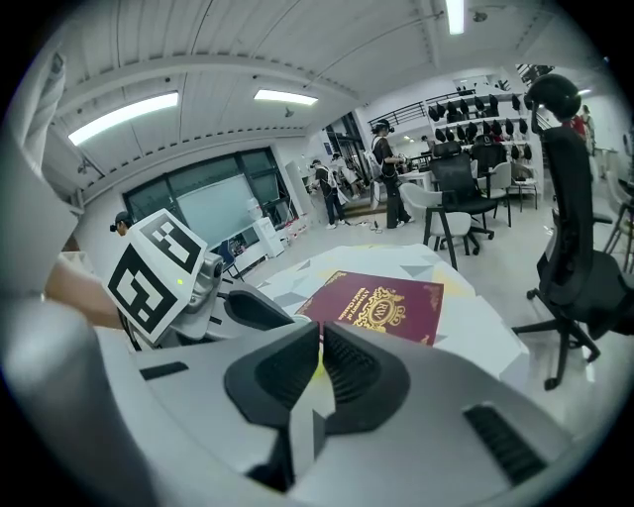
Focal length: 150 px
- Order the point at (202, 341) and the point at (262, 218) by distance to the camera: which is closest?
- the point at (202, 341)
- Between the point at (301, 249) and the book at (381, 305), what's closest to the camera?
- the book at (381, 305)
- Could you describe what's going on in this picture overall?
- A wide, fisheye view shows a bright indoor room with strip lights on a pale ceiling, where several people are standing around in the background. In front, a gripper is close to a table with a dark red item with gold decoration lying on it. Chairs stand to the right, near shelves holding rows of dark items.
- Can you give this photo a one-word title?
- Workshop
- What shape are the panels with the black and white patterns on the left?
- They are roughly square, flat panels set at an angle to each other.
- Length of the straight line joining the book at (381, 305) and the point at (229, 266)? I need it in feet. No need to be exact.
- approximately 9ft
